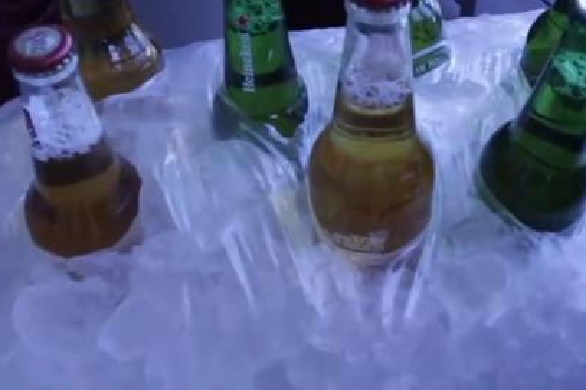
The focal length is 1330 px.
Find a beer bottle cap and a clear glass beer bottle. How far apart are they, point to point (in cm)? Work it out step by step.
Beer bottle cap: at (39, 49), depth ≈ 57.2 cm
Clear glass beer bottle: at (373, 133), depth ≈ 60.8 cm
Difference in the image plane ≈ 14.9 cm
Depth difference = 60.8 - 57.2 = 3.6 cm
Straight-line distance = √(difference in the image plane² + depth difference²) = √(14.9² + 3.6²) = 15.3 cm
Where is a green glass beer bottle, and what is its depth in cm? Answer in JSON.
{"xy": [559, 124], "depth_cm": 62.4}
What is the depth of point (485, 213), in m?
0.656
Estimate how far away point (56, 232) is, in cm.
62.8
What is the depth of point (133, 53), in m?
0.711
